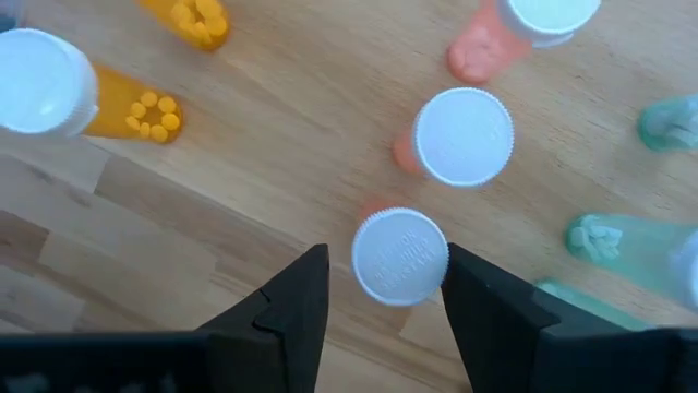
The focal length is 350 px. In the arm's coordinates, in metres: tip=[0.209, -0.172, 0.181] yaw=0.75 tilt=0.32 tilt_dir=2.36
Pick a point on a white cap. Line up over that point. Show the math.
White cap: at (400, 247)
Going straight down, the gripper lands at: (390, 257)
Offset right in the image ≈ 0.001 m
Offset up in the image ≈ 0.007 m
Image right, in the arm's axes = (cos(yaw), sin(yaw)) = (cos(0.75), sin(0.75)) = (0.732, 0.682)
Image up, in the arm's axes = (-sin(yaw), cos(yaw)) = (-0.682, 0.732)
Move = offset right × image right + offset up × image up = 0.001 × (0.732, 0.682) + 0.007 × (-0.682, 0.732) = (-0.004, 0.006) m
Target = tip + move = (0.209, -0.172) + (-0.004, 0.006) = (0.205, -0.166) m
Distance to move = √((-0.004)² + 0.006²) = 0.007 m
Lined up to begin with (within 0.02 m)? 0.007 < 0.02, so yes
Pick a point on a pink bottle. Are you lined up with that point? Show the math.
Pink bottle: at (515, 26)
Going straight down, the gripper lands at: (390, 257)
Offset right in the image ≈ 0.032 m
Offset up in the image ≈ 0.065 m
Image right, in the arm's axes = (cos(yaw), sin(yaw)) = (cos(0.75), sin(0.75)) = (0.732, 0.682)
Image up, in the arm's axes = (-sin(yaw), cos(yaw)) = (-0.682, 0.732)
Move = offset right × image right + offset up × image up = 0.032 × (0.732, 0.682) + 0.065 × (-0.682, 0.732) = (-0.021, 0.069) m
Target = tip + move = (0.209, -0.172) + (-0.021, 0.069) = (0.188, -0.103) m
Distance to move = √((-0.021)² + 0.069²) = 0.072 m
Lined up (within 0.02 m)? 0.072 ≥ 0.02, so no
